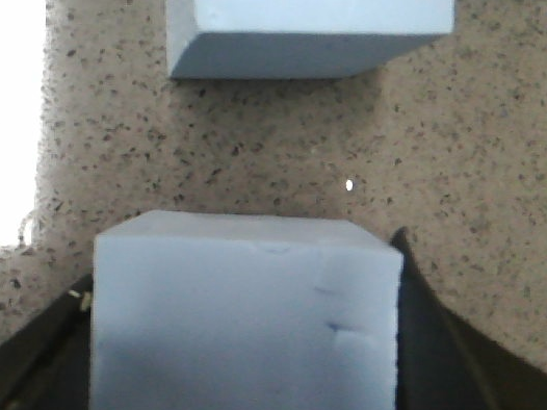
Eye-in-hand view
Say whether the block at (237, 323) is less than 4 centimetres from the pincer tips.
yep
